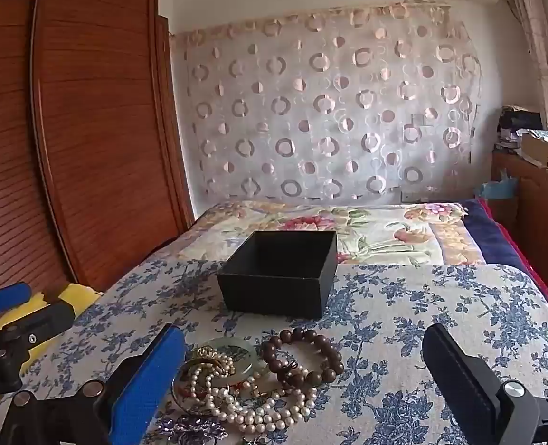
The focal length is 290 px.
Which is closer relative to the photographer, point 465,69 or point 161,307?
point 161,307

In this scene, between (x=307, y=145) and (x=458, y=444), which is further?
(x=307, y=145)

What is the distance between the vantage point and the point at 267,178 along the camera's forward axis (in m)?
2.32

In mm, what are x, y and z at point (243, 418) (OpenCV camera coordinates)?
(-29, 161, 204)

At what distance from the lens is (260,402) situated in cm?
22.7

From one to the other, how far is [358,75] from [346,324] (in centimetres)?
201.5

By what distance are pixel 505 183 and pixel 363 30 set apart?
144.3cm

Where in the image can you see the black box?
(278, 275)

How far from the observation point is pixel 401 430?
0.17 meters

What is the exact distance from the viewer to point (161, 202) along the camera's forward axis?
1.39 meters

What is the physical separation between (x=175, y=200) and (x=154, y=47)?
831 mm

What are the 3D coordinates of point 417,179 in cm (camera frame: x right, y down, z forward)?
(106.1, -34.1, 199.2)

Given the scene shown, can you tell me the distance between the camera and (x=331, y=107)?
78.76 inches

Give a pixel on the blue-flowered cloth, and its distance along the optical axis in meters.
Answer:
(401, 401), 0.199 meters

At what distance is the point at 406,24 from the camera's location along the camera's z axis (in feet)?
5.25

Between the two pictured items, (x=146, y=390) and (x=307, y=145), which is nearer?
(x=146, y=390)

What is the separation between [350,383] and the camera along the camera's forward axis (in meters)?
0.23

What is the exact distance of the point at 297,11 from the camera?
1799 millimetres

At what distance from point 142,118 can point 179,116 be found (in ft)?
3.88
